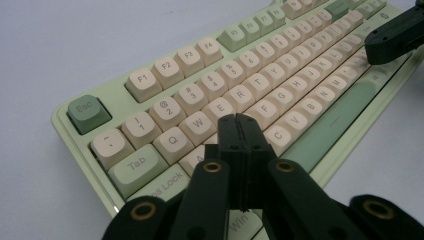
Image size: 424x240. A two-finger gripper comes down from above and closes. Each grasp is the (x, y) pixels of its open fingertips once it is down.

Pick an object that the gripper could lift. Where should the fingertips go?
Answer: [[63, 131], [112, 102]]

